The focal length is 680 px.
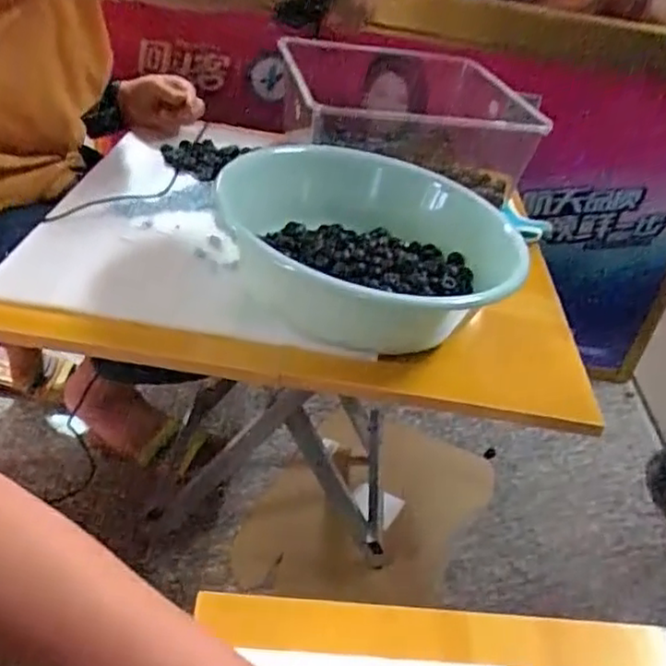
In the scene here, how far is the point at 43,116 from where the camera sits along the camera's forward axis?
926 millimetres

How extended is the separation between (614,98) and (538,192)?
22.0 cm

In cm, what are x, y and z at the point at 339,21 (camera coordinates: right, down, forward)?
(1.0, -45.9, 100.7)

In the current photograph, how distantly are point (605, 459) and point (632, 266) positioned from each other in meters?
0.435

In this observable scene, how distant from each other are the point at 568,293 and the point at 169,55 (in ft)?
3.273

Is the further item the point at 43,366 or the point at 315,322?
the point at 43,366

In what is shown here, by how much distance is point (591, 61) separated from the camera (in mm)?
1181

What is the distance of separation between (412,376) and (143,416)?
69.9 cm

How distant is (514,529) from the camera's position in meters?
1.184

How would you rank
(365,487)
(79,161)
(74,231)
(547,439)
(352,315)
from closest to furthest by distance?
(352,315)
(74,231)
(79,161)
(365,487)
(547,439)

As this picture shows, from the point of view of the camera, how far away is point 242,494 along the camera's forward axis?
1137 millimetres

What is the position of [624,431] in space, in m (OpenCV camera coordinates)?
(0.610, 0.206, 1.429)

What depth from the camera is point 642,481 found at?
1.303m

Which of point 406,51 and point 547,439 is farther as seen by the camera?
point 547,439

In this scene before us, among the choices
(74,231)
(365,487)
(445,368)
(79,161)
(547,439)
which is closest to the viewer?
(445,368)

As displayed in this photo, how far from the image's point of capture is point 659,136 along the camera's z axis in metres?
1.318

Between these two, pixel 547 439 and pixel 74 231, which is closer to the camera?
pixel 74 231

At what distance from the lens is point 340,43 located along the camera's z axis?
109.6 cm

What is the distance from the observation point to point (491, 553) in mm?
1140

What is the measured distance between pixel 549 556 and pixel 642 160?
0.776m

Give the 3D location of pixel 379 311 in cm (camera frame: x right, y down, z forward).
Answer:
(3.9, -1.8, 57.1)

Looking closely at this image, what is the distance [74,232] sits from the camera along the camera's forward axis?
30.62 inches

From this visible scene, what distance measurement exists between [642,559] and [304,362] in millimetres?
884
